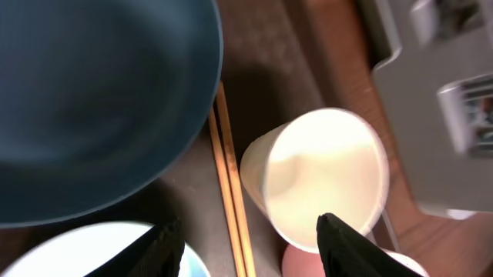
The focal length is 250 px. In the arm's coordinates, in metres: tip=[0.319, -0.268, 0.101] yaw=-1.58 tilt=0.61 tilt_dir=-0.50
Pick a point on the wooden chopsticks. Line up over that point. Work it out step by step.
Wooden chopsticks: pixel (231, 177)
Spot straight below the gripper: (204, 190)
Gap right in the image: about 0.020 m
Gap up in the image: about 0.011 m
Image right, in the arm's axes = (cos(yaw), sin(yaw)) = (cos(-1.58), sin(-1.58)) = (-0.009, -1.000)
Image up, in the arm's axes = (-sin(yaw), cos(yaw)) = (1.000, -0.009)
Move = gap right * image right + gap up * image up = 0.020 * (-0.009, -1.000) + 0.011 * (1.000, -0.009) = (0.011, -0.020) m
Target = tip + move = (0.319, -0.268) + (0.011, -0.020) = (0.330, -0.288) m
Distance to move = sqrt(0.011^2 + (-0.020)^2) = 0.023 m
Lined up already (within 0.02 m)? 0.023 >= 0.02, so no
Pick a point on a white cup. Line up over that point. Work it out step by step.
White cup: pixel (323, 173)
Spot straight below the gripper: (204, 190)
Gap right in the image: about 0.079 m
Gap up in the image: about 0.016 m
Image right, in the arm's axes = (cos(yaw), sin(yaw)) = (cos(-1.58), sin(-1.58)) = (-0.009, -1.000)
Image up, in the arm's axes = (-sin(yaw), cos(yaw)) = (1.000, -0.009)
Move = gap right * image right + gap up * image up = 0.079 * (-0.009, -1.000) + 0.016 * (1.000, -0.009) = (0.015, -0.079) m
Target = tip + move = (0.319, -0.268) + (0.015, -0.079) = (0.334, -0.347) m
Distance to move = sqrt(0.015^2 + (-0.079)^2) = 0.080 m
Lined up already (within 0.02 m)? 0.080 >= 0.02, so no
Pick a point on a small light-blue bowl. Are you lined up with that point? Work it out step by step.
Small light-blue bowl: pixel (85, 254)
Spot straight below the gripper: (204, 190)
Gap right in the image: about -0.077 m
Gap up in the image: about -0.035 m
Image right, in the arm's axes = (cos(yaw), sin(yaw)) = (cos(-1.58), sin(-1.58)) = (-0.009, -1.000)
Image up, in the arm's axes = (-sin(yaw), cos(yaw)) = (1.000, -0.009)
Move = gap right * image right + gap up * image up = -0.077 * (-0.009, -1.000) + (-0.035) * (1.000, -0.009) = (-0.034, 0.077) m
Target = tip + move = (0.319, -0.268) + (-0.034, 0.077) = (0.285, -0.191) m
Distance to move = sqrt((-0.034)^2 + 0.077^2) = 0.084 m
Lined up (within 0.02 m)? 0.084 >= 0.02, so no
